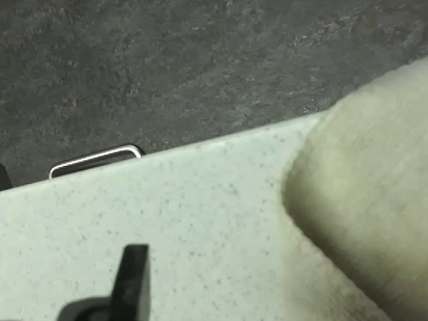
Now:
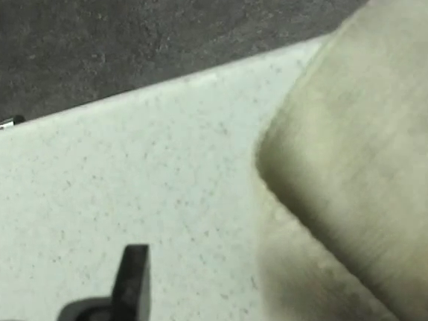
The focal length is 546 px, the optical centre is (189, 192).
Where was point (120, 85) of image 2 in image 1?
[92, 128]
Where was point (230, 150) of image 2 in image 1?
[240, 208]
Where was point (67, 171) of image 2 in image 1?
[81, 227]
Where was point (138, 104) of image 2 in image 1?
[152, 167]
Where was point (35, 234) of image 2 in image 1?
[47, 286]
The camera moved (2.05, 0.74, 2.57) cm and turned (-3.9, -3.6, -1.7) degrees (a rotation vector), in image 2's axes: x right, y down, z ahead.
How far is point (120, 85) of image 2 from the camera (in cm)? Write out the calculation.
In image 1: (92, 128)
Lens distortion: small
Without the rotation = (92, 128) rotated by (3.9, 3.6, 1.7) degrees = (129, 88)
Parallax in x = 129 - 120 = 9 px, too small to triangulate
Depth by eye ~ 152.2 cm
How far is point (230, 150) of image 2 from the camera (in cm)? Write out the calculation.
In image 1: (240, 208)
Lens distortion: small
Without the rotation = (240, 208) rotated by (3.9, 3.6, 1.7) degrees = (275, 173)
Parallax in x = 275 - 230 = 45 px
Pixels from centre = 275 - 189 = 86 px
Depth = (focal length * move right - pixels from centre * move ahead) / parallax = (546 * 2.05 - 86 * 2.57) / 45 = (1119.3 - 221.02) / 45 = 898.28 / 45 = 20.0 cm
